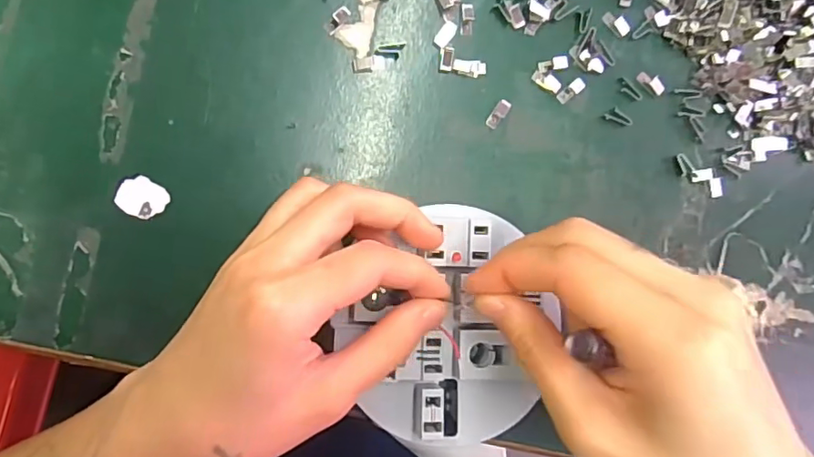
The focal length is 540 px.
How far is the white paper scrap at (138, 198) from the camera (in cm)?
23.6
